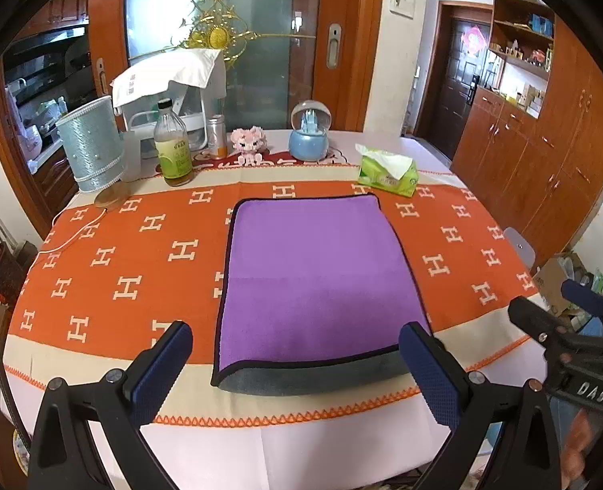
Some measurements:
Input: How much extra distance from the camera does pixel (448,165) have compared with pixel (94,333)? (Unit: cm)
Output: 215.2
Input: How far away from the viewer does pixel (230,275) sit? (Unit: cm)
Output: 34.8
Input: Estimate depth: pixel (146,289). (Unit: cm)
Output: 32.0
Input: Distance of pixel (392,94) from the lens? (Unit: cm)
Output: 71.0
